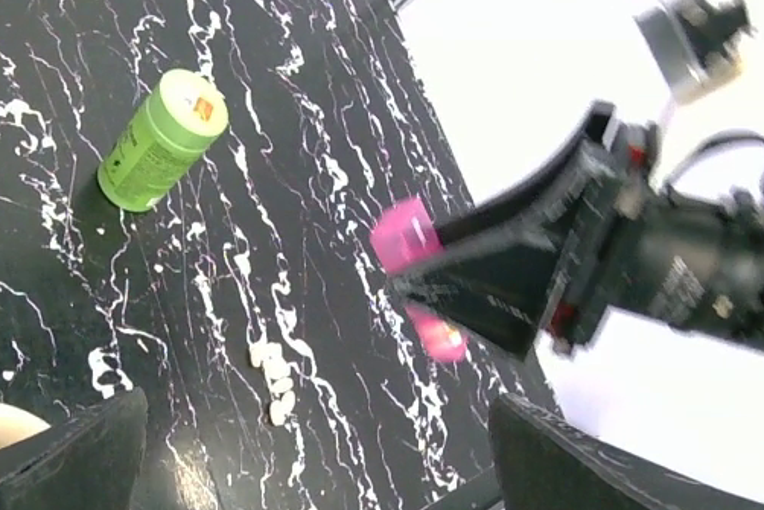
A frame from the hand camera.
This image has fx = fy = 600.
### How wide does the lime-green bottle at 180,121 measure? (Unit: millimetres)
47

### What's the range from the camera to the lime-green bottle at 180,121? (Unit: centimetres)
37.1

